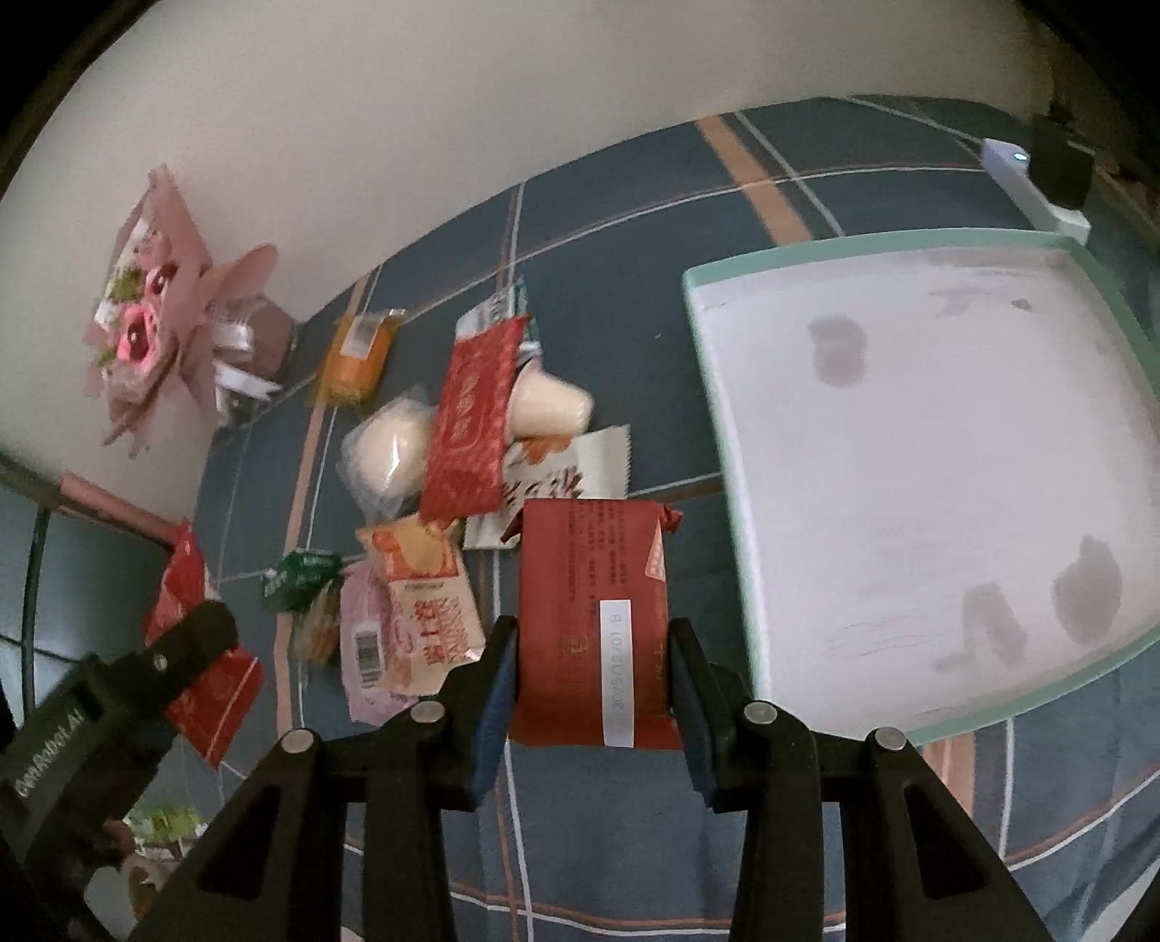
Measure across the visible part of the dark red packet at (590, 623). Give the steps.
True span: about 3.5 cm
Endpoints: (519, 623), (667, 624)
Span in the image = sqrt((667 - 519)^2 + (624 - 623)^2) = 148 px
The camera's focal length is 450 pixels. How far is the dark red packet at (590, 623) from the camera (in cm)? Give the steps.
Distance = focal length * true span / span in the image = 450 * 3.5 / 148 = 10.6 cm
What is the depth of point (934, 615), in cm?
13.9
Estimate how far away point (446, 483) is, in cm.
22.8
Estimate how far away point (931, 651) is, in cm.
13.6
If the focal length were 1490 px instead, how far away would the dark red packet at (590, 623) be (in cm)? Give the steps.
Distance = focal length * true span / span in the image = 1490 * 3.5 / 148 = 35.2 cm
